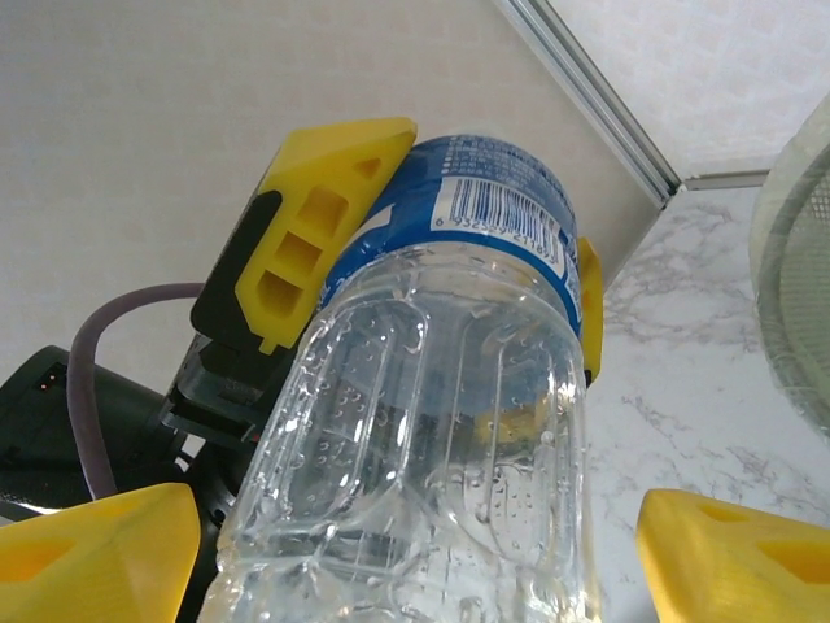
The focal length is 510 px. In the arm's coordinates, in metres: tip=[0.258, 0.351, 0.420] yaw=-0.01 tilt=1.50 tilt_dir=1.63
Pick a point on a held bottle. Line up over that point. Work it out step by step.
Held bottle: at (427, 430)
Spot straight below the gripper: (418, 512)
Error right in the picture ≈ 0.018 m
Error up in the picture ≈ -0.006 m (as if seen from straight overhead; perspective puts the point's pixel above the landing spot)
Picture right, in the arm's axes = (cos(yaw), sin(yaw)) = (cos(-0.01), sin(-0.01)) = (1.000, -0.010)
Picture up, in the arm's axes = (-sin(yaw), cos(yaw)) = (0.010, 1.000)
Move = error right · picture right + error up · picture up = 0.018 · (1.000, -0.010) + (-0.006) · (0.010, 1.000) = (0.018, -0.006) m
New position = tip + move = (0.258, 0.351) + (0.018, -0.006) = (0.276, 0.345) m
Distance to move = √(0.018² + (-0.006)²) = 0.019 m
Already lined up (within 0.02 m)? 0.019 < 0.02, so yes
